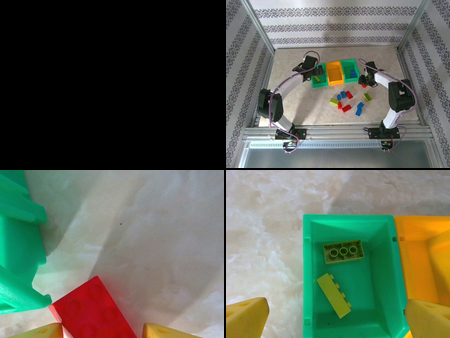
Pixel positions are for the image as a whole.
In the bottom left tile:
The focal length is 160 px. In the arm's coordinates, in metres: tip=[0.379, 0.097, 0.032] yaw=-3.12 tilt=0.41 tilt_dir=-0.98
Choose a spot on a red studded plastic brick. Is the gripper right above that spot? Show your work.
Red studded plastic brick: at (100, 330)
Going straight down, the gripper lands at: (103, 330)
Gap right in the image ≈ -0.002 m
Gap up in the image ≈ 0.001 m
Image right, in the arm's axes = (cos(yaw), sin(yaw)) = (cos(-3.12), sin(-3.12)) = (-1.000, -0.022)
Image up, in the arm's axes = (-sin(yaw), cos(yaw)) = (0.022, -1.000)
Move = gap right · image right + gap up · image up = -0.002 · (-1.000, -0.022) + 0.001 · (0.022, -1.000) = (0.002, -0.001) m
Goal = tip + move = (0.379, 0.097) + (0.002, -0.001) = (0.381, 0.096) m
Distance to move = √(0.002² + (-0.001)²) = 0.002 m
Lined up (within 0.02 m)? 0.002 < 0.02, so yes
